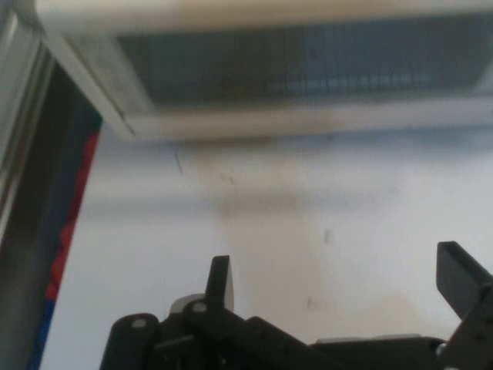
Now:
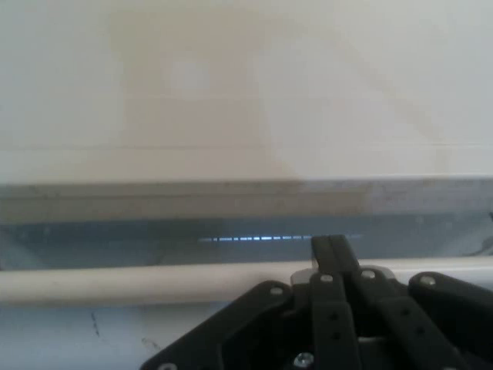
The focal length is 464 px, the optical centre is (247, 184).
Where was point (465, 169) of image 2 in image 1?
out of view
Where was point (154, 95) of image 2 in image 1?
out of view
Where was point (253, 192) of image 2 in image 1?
out of view
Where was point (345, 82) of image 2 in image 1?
out of view
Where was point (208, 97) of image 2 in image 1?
out of view
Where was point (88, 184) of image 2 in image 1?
out of view
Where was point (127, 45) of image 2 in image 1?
out of view
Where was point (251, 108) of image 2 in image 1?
out of view
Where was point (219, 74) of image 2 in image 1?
out of view
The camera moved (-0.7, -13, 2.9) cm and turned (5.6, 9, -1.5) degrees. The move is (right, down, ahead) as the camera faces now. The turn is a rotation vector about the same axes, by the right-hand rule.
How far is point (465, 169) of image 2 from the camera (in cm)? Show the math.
Same point in image 1: out of view, so can't triangulate
Depth by eye ~ 26.9 cm
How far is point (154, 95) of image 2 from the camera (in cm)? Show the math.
Same point in image 1: out of view, so can't triangulate
Depth by eye ~ 27.4 cm
